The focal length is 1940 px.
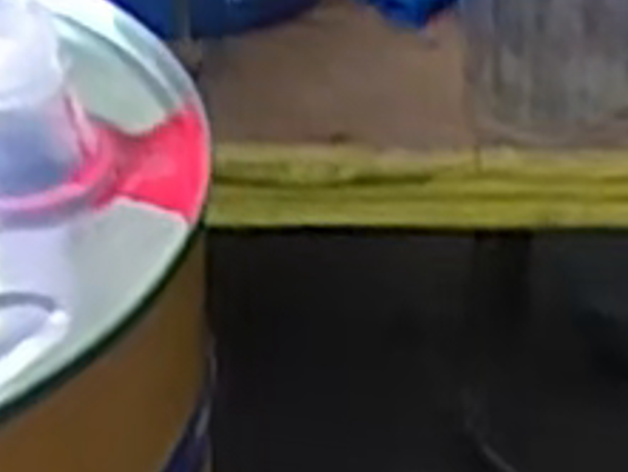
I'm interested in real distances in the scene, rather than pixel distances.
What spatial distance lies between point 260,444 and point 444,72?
1.143m

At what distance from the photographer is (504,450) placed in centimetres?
208.7

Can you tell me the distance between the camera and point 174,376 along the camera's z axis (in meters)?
0.419

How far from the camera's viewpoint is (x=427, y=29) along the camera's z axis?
1.015 metres

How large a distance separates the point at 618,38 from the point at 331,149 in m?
0.150

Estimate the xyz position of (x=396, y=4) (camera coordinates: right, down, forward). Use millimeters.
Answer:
(44, -125, 1045)

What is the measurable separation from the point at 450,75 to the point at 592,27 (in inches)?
3.51

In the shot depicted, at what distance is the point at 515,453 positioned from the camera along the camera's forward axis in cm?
208.9

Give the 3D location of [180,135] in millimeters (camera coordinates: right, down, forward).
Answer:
(-30, -23, 435)

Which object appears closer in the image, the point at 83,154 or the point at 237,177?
the point at 83,154

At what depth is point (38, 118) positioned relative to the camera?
1.334ft

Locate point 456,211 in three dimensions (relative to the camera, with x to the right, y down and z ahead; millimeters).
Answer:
(65, -11, 887)

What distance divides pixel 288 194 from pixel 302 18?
169mm

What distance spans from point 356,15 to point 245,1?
0.193ft

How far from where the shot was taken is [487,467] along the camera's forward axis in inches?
82.27

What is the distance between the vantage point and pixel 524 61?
92.9cm

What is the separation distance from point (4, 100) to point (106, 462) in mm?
82

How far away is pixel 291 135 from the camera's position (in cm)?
89.6

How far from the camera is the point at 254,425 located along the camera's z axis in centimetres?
206.5
